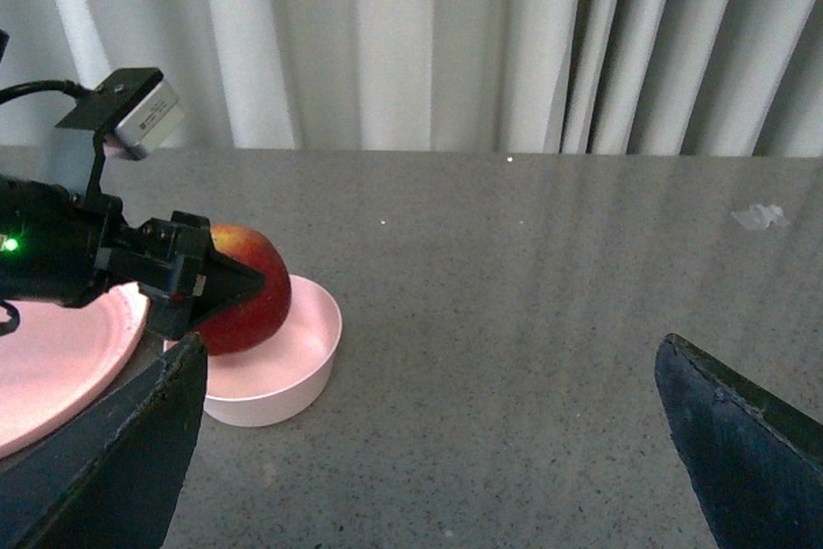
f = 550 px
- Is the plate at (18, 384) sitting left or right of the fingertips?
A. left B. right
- A.
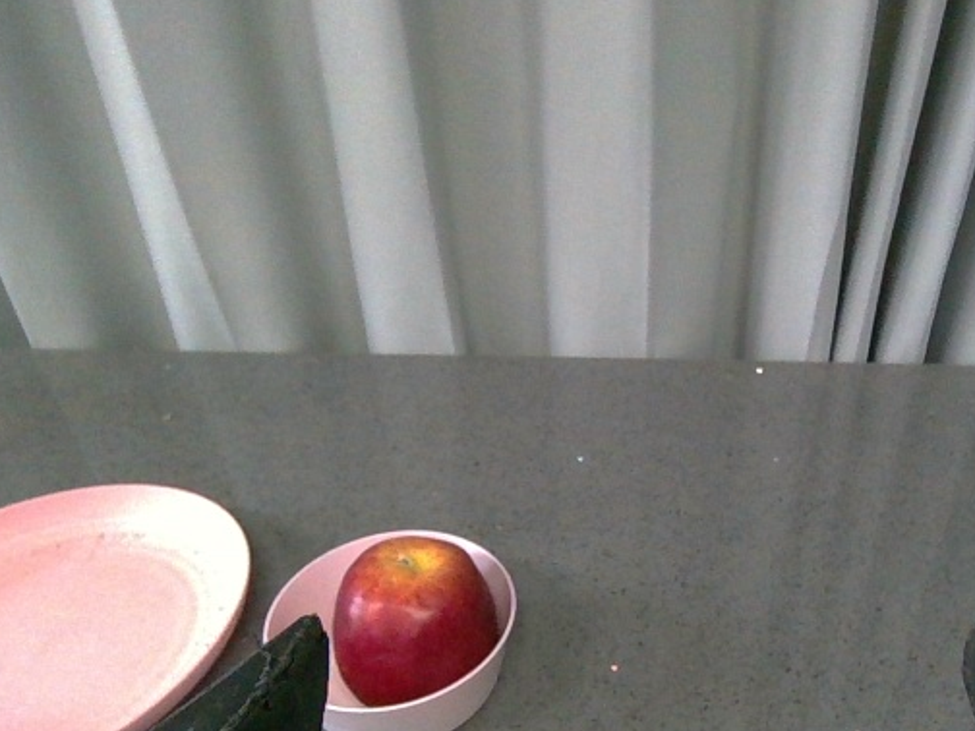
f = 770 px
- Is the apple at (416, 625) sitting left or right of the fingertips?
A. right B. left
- B.
